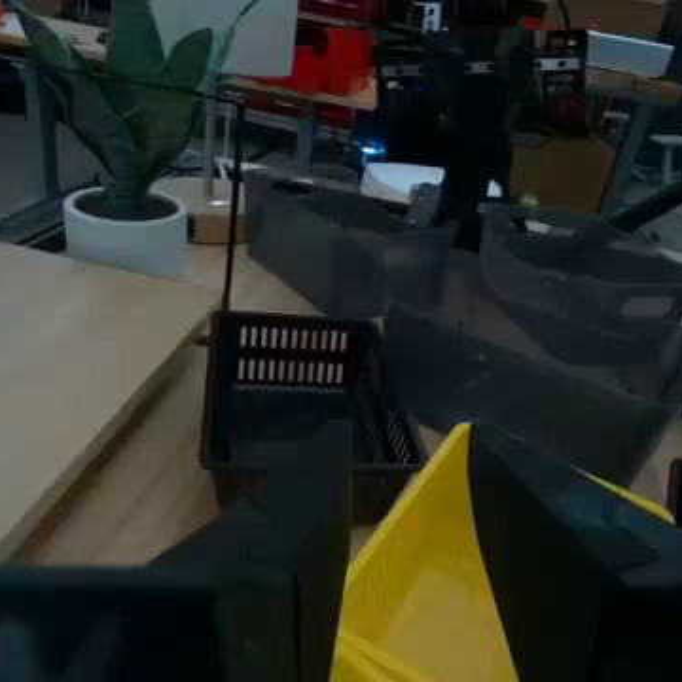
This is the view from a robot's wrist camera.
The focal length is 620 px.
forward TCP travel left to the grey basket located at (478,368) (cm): 27.3
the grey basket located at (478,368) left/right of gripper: right
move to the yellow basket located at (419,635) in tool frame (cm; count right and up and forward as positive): 1.6, -17.0, 12.7
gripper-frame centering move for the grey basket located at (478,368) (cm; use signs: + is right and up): 6.3, -9.3
